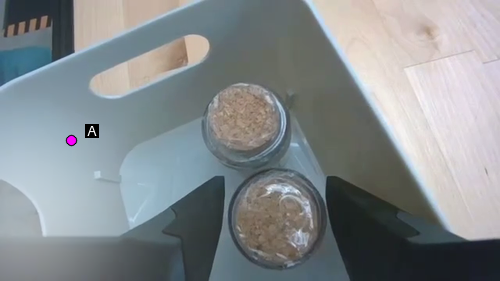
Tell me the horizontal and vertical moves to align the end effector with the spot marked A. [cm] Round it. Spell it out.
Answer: Eleven centimetres left, then one centimetre up
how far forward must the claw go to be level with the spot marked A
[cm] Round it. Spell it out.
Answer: Three centimetres
